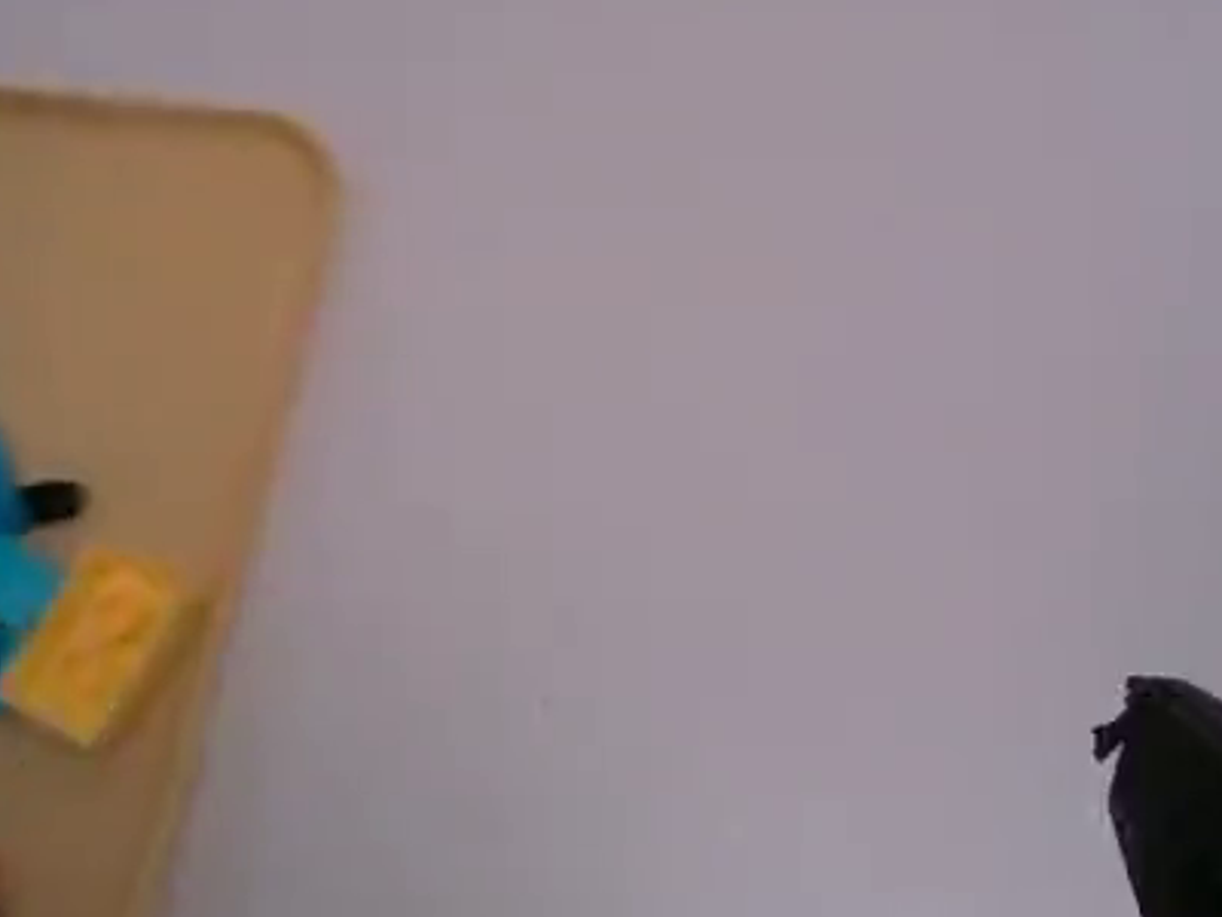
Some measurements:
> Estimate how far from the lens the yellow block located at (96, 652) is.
about 318 mm
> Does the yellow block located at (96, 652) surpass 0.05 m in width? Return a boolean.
false
